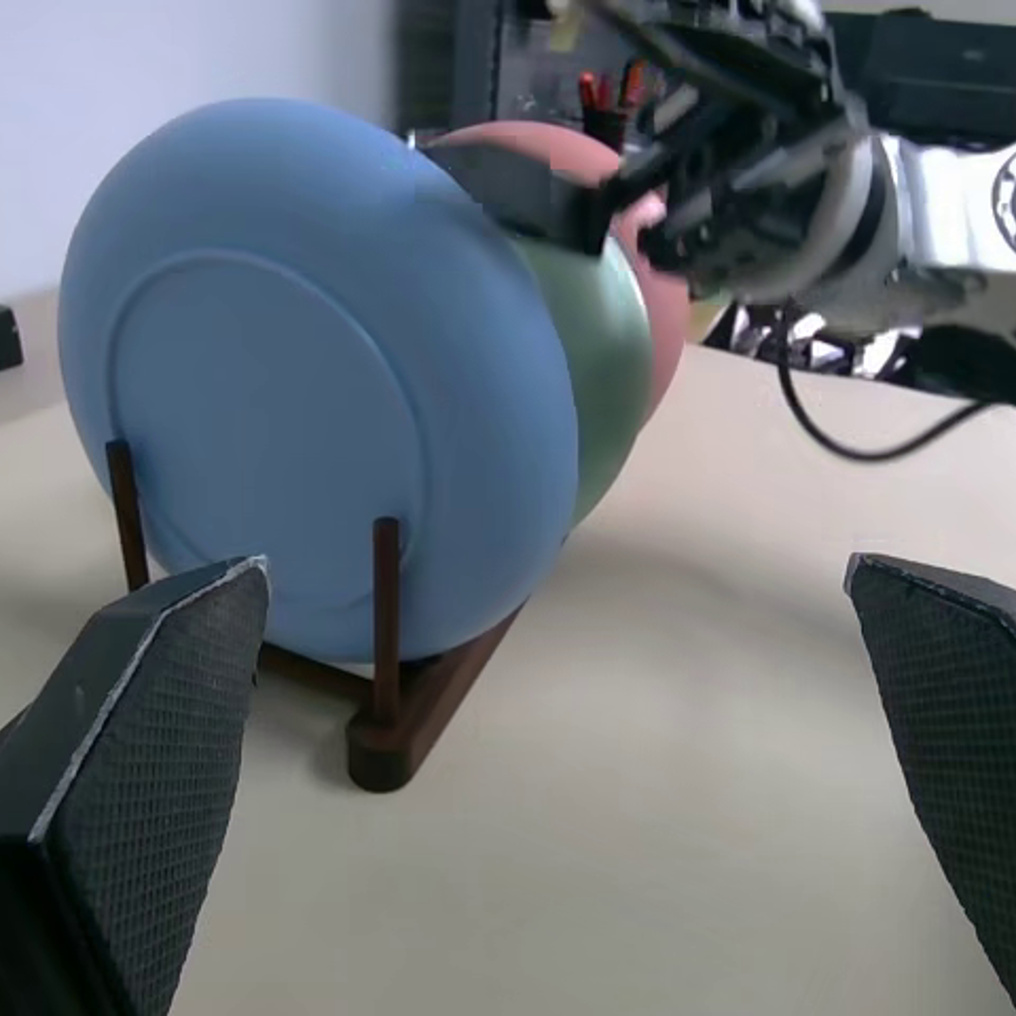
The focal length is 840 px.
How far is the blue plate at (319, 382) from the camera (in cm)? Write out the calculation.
Actual size ≈ 16.8 cm
Endpoints: (150, 138), (488, 625)
Size in the image = sqrt((488 - 150)^2 + (625 - 138)^2) = 593 px
Depth = focal length * actual size / size in the image = 840 * 16.8 / 593 = 23.8 cm
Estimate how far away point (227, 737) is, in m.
0.086
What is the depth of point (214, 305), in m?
0.230
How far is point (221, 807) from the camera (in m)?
0.084
